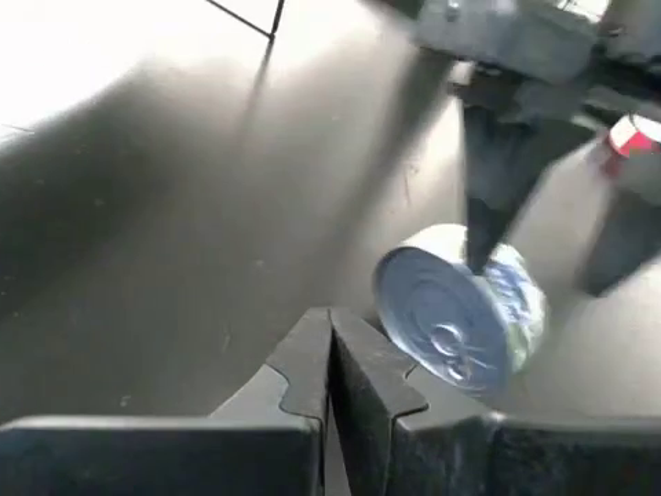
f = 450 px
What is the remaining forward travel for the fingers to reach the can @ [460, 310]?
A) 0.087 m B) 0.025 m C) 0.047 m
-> A)
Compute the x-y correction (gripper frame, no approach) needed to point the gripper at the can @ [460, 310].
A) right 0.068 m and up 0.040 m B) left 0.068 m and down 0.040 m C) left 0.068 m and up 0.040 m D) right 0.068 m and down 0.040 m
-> D)
